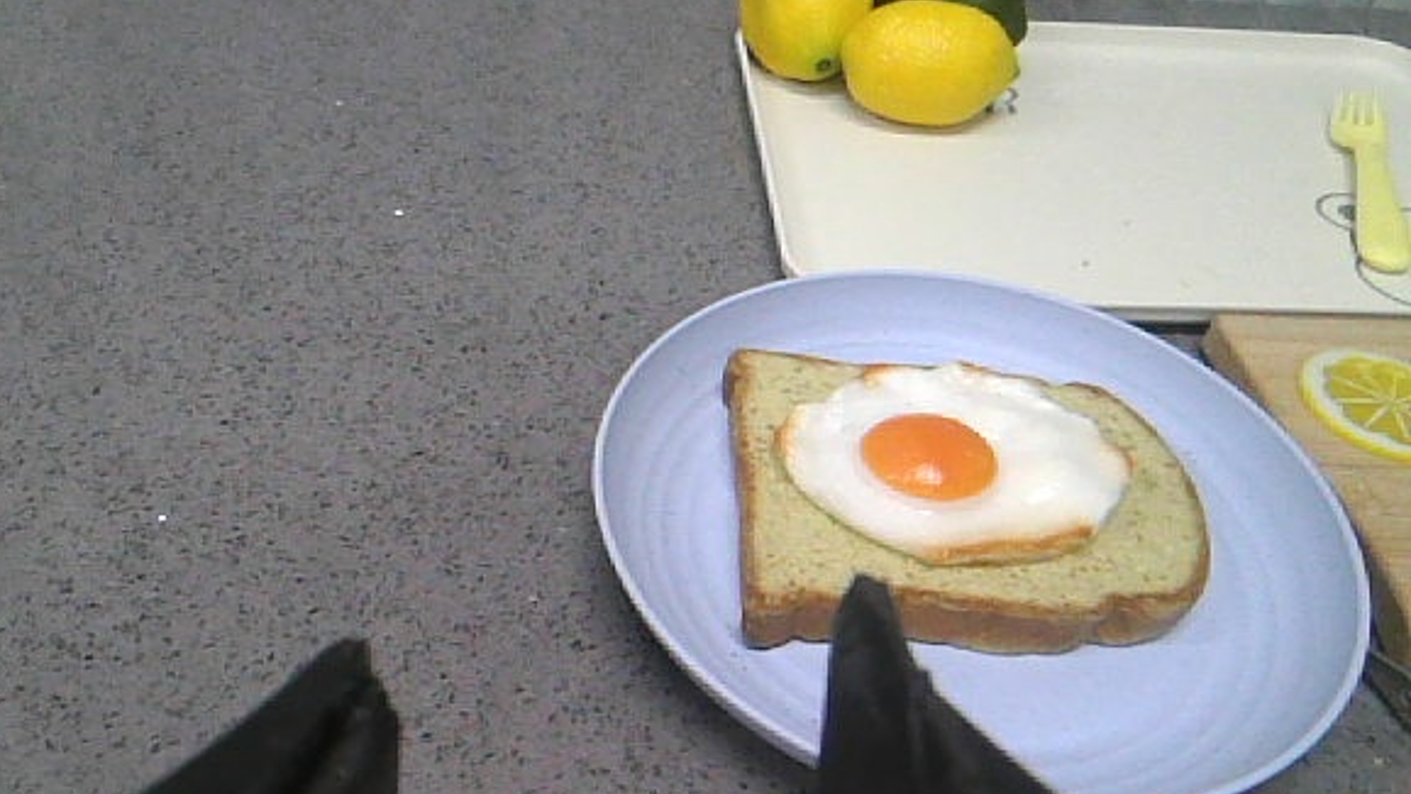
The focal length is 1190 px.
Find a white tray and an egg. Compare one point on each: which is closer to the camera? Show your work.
White tray: at (1158, 174), depth ≈ 56.8 cm
Egg: at (953, 465), depth ≈ 35.7 cm
Depths: 35.7 < 56.8
Answer: egg
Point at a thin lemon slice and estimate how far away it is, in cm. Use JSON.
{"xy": [1353, 387], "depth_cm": 42.4}
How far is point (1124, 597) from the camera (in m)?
0.342
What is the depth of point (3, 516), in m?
0.375
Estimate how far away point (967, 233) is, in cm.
52.1
